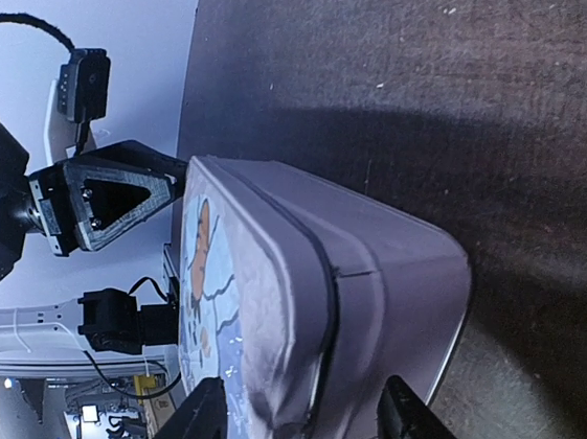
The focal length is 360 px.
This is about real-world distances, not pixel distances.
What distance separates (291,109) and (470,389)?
0.618ft

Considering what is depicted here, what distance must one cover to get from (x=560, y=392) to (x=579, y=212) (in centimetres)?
5.4

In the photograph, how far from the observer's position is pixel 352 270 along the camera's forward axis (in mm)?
89

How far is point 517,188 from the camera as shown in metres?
0.10

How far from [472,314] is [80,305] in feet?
1.59

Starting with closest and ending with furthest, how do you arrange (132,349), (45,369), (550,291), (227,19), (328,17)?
(550,291) → (328,17) → (227,19) → (132,349) → (45,369)

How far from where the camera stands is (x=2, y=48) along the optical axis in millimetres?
419

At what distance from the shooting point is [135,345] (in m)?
0.44

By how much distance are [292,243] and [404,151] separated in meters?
0.07

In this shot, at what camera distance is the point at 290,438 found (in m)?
0.08

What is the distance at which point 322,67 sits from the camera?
19.1 cm

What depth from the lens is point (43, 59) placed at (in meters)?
0.46

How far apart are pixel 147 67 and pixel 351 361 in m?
0.62

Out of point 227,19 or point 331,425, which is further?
point 227,19

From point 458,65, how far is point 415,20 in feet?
0.11

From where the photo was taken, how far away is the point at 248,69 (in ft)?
0.96

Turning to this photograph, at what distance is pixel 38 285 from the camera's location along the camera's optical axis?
1.930ft

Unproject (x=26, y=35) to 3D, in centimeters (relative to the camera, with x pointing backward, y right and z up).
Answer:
(-43.3, -46.3, 31.2)

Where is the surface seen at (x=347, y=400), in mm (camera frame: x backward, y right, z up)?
(-92, 15, -52)

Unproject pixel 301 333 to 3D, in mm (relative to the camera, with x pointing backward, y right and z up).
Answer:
(-79, 2, -26)

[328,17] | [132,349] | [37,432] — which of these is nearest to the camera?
[328,17]

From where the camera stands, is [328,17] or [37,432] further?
[37,432]
